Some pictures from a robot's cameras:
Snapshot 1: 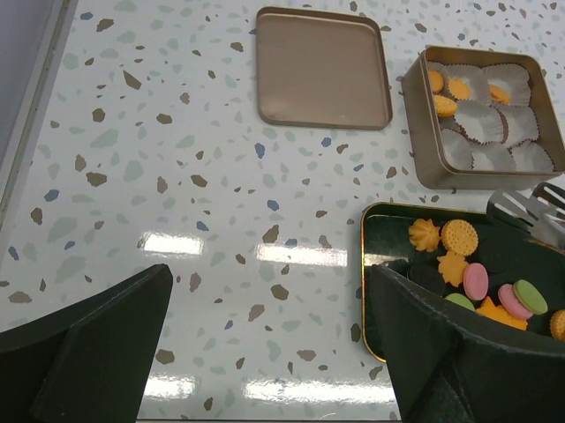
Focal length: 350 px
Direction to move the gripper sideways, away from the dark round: left.
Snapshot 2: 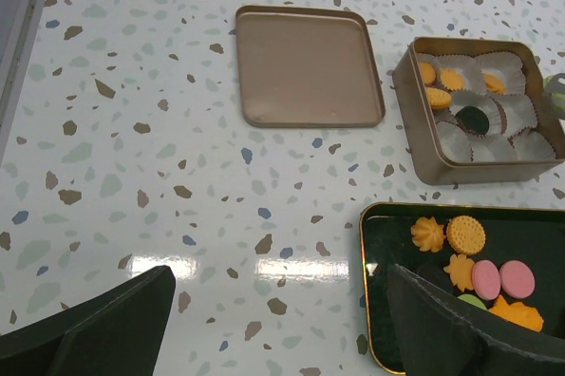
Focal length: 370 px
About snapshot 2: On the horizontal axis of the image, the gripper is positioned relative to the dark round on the left.
